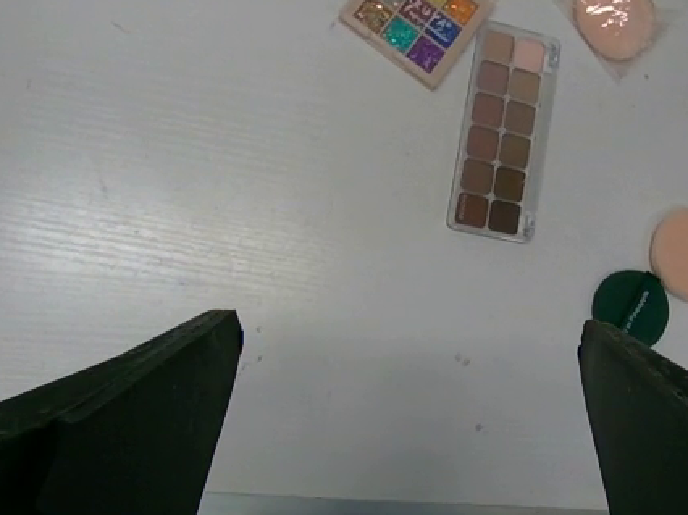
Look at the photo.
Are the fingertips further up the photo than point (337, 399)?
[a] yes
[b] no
[a] yes
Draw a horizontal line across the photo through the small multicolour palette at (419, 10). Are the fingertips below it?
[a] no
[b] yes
[b] yes
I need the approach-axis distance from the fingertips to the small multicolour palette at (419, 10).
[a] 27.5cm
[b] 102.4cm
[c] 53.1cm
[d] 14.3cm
[a] 27.5cm
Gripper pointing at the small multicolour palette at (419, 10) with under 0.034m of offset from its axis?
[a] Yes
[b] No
[b] No
